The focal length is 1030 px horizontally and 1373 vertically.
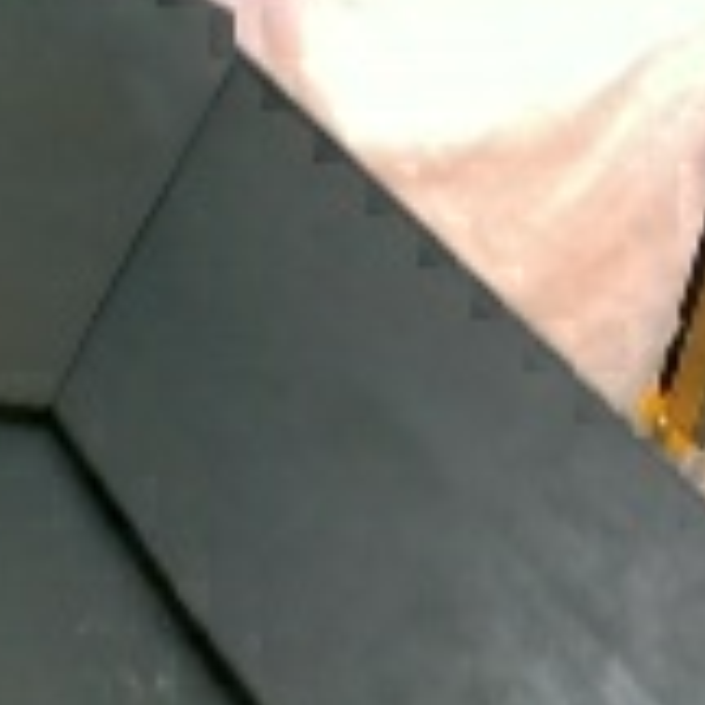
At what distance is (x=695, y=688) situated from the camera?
16.28 inches

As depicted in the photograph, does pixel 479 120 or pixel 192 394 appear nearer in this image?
pixel 192 394

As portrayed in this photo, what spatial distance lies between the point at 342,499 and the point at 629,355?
196 millimetres

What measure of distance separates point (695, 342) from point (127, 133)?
0.468 meters

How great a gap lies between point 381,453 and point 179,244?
150 millimetres

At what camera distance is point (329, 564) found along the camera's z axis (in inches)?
17.61

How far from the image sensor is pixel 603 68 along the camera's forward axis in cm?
57.0

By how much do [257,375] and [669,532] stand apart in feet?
0.659

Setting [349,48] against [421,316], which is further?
[349,48]

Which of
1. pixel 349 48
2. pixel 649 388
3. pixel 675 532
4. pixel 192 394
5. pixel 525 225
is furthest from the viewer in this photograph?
pixel 349 48

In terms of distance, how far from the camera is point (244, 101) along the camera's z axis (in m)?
0.610

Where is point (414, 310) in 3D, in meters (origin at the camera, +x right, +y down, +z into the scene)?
(0.032, -0.016, 0.524)

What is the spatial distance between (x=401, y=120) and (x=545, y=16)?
0.098 m

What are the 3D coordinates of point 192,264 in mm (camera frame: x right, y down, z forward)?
(-83, -35, 543)

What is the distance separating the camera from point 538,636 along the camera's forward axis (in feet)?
1.401

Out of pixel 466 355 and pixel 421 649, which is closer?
pixel 421 649

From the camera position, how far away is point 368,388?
0.497 meters

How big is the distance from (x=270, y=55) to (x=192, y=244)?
164mm

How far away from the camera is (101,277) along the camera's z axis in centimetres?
52.9

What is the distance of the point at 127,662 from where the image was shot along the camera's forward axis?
404 millimetres

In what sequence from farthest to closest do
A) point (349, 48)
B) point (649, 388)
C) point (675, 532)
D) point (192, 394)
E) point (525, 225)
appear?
point (349, 48) > point (525, 225) > point (649, 388) > point (192, 394) > point (675, 532)

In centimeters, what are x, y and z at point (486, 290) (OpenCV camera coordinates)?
(7.0, -2.4, 53.0)

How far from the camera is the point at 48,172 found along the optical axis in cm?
50.8
